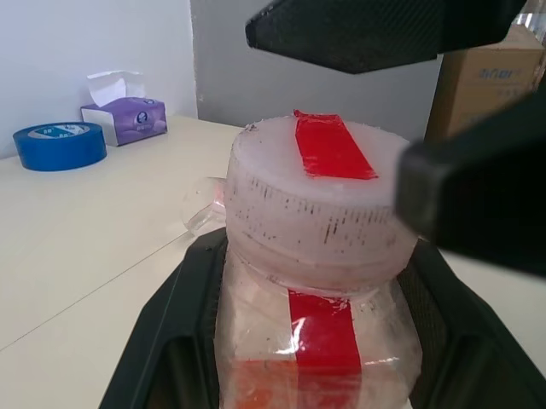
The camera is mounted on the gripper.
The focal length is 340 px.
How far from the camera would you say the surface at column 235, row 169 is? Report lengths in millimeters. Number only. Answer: 63
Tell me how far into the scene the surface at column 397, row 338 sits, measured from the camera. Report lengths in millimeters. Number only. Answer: 63
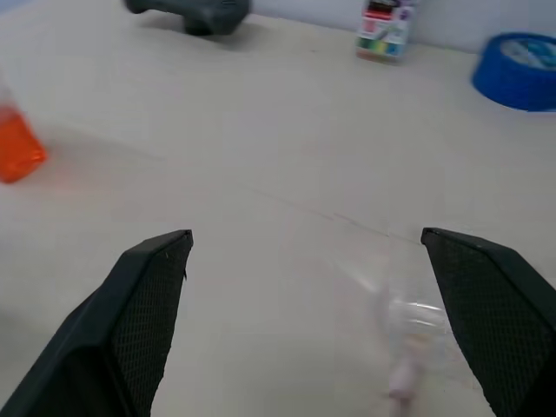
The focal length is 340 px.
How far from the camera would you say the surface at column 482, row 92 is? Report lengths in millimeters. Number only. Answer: 445
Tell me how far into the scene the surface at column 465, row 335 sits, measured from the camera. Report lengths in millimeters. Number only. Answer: 81
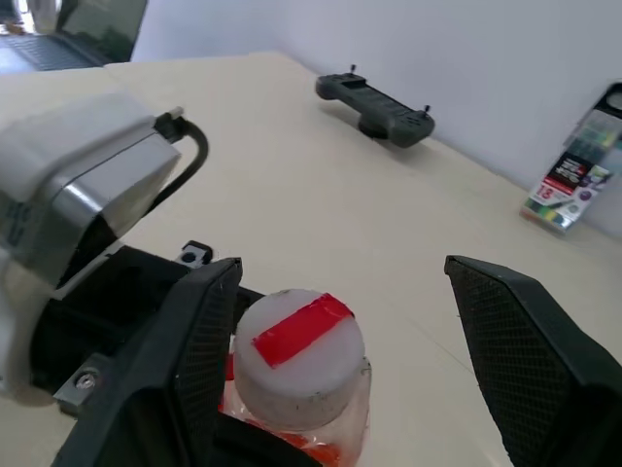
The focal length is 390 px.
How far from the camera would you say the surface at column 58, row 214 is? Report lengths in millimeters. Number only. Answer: 90
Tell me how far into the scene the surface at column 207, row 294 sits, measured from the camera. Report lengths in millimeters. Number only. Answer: 75
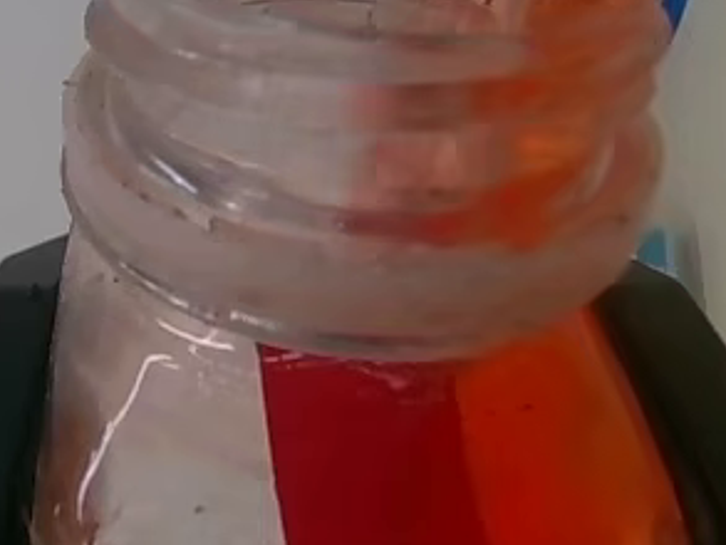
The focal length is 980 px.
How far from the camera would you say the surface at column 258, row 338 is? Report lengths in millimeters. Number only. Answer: 66
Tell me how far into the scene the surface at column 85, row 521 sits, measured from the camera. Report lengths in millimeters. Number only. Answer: 64
